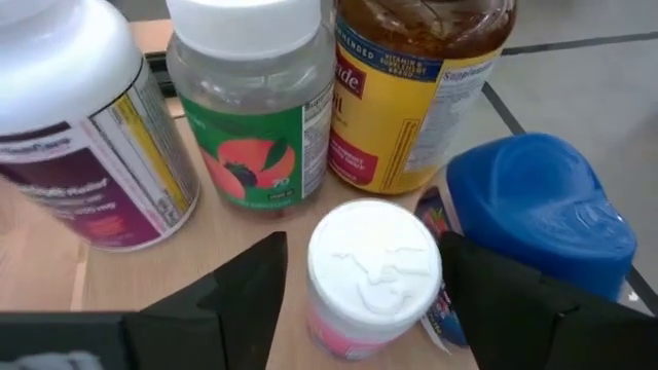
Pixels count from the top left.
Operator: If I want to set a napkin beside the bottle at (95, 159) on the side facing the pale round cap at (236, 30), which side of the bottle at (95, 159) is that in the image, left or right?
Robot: right
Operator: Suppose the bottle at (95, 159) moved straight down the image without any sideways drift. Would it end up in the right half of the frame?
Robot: no
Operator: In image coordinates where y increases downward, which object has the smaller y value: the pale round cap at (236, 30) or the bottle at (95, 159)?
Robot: the pale round cap
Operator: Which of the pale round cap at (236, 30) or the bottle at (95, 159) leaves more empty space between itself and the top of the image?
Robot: the bottle
